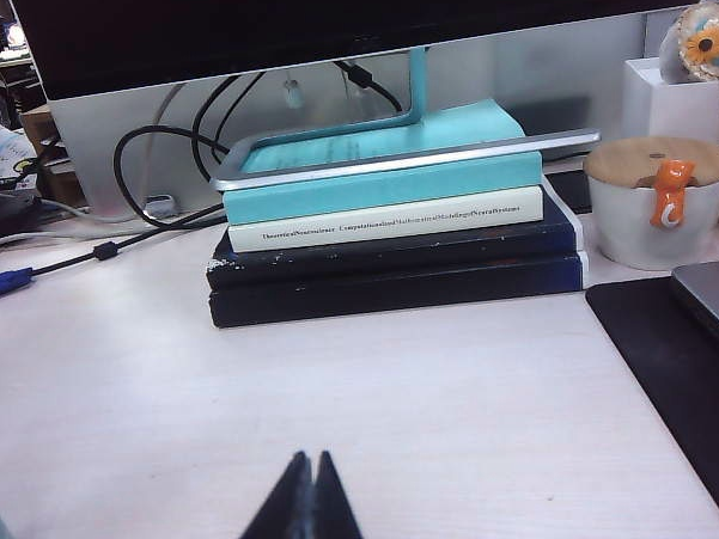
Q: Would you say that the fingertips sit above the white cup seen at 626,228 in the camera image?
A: no
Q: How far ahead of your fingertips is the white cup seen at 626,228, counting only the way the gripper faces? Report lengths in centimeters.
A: 30.3
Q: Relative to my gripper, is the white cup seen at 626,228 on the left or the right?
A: right
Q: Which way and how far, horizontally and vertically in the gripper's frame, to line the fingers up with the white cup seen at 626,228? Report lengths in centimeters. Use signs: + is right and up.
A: [19.7, -12.1]
